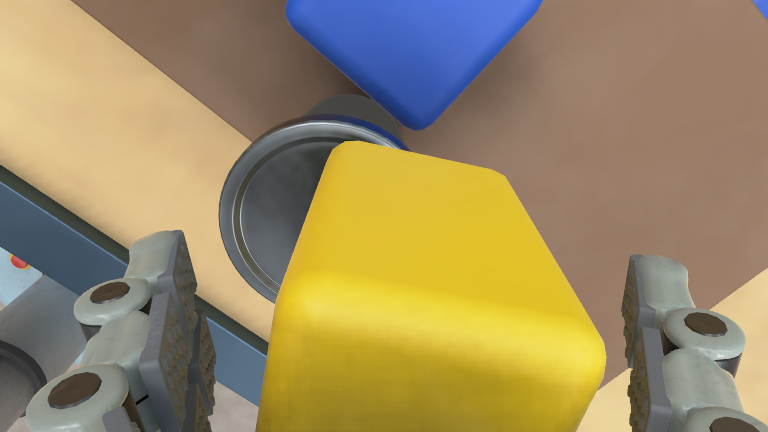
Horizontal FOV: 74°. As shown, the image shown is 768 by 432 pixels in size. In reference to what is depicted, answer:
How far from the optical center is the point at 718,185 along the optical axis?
0.852 feet

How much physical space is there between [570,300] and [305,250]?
1.84 inches

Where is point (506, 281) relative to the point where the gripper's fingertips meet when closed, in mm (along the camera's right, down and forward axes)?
(15, -9, -55)

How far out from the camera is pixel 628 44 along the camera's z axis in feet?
0.76

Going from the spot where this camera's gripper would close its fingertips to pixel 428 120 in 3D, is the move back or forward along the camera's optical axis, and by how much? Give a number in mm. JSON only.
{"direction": "forward", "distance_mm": 37}

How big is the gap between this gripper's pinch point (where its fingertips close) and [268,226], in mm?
54

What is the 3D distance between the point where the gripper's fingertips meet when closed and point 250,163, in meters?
0.06

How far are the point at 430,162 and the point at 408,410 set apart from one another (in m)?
0.08

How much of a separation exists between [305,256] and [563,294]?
4.5cm

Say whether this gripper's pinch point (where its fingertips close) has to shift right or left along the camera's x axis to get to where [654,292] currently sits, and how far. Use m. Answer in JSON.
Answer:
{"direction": "right", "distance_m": 0.056}

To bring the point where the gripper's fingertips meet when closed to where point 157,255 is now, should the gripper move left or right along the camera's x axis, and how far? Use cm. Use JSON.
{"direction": "left", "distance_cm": 6.2}

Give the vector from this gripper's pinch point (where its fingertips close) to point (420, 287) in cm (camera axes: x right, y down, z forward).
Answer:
(-0.1, -0.9, -6.3)

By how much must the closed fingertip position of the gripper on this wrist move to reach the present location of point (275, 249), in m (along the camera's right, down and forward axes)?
(-0.043, -0.010, 0.028)

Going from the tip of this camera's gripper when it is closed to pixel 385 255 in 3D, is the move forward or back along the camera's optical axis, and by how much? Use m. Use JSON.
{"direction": "back", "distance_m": 0.056}

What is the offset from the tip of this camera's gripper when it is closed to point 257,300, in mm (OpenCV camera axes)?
(-107, 46, 262)

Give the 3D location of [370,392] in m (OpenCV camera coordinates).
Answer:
(-0.002, 0.028, 0.080)

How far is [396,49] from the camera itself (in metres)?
0.17

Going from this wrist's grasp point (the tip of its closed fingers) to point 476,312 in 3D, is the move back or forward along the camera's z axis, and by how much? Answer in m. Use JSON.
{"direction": "back", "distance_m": 0.065}

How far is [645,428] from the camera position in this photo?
0.09m

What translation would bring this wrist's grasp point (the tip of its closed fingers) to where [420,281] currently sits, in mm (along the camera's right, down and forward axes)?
(-1, -10, -62)
